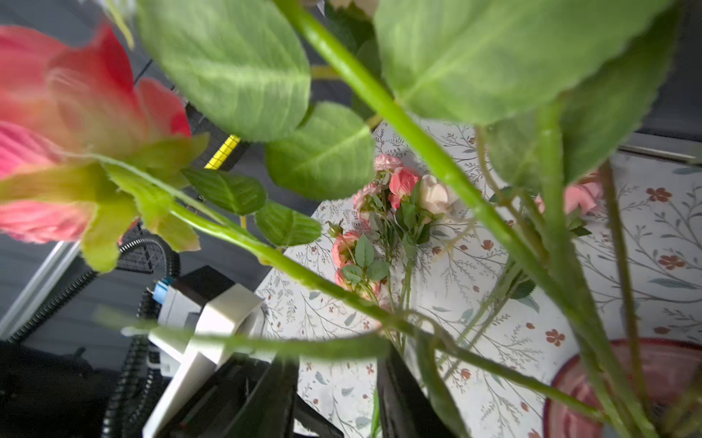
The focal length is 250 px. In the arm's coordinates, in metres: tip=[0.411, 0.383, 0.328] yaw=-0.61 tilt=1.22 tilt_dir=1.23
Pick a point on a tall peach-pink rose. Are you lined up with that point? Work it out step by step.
Tall peach-pink rose: at (344, 244)
Where the gripper would land if lowered straight down: (338, 354)
Gap right in the image: about -0.153 m (as if seen from straight overhead; perspective puts the point's pixel right of the landing spot)
Gap up in the image: about 0.221 m
Image right, in the arm's axes = (cos(yaw), sin(yaw)) = (cos(-0.61), sin(-0.61)) = (0.820, -0.573)
Image up, in the arm's axes = (-sin(yaw), cos(yaw)) = (0.573, 0.820)
Move = gap right * image right + gap up * image up = -0.153 * (0.820, -0.573) + 0.221 * (0.573, 0.820) = (0.001, 0.269) m
Target = tip + move = (0.411, 0.383) + (0.001, 0.269) = (0.412, 0.652) m
Length of the move = sqrt(0.001^2 + 0.269^2) = 0.269 m
Lined up (within 0.02 m)? 0.269 >= 0.02, so no
